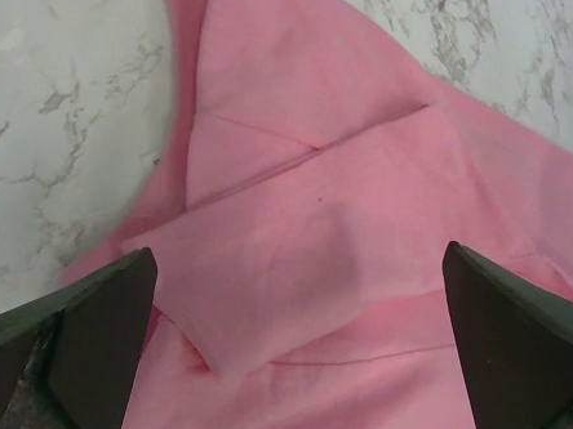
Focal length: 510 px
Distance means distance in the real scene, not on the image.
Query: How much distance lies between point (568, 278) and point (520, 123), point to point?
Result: roughly 109 millimetres
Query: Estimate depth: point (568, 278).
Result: roughly 310 millimetres
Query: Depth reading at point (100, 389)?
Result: roughly 112 millimetres
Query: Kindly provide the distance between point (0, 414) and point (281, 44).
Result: roughly 197 millimetres
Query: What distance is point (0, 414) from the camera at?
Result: roughly 76 millimetres
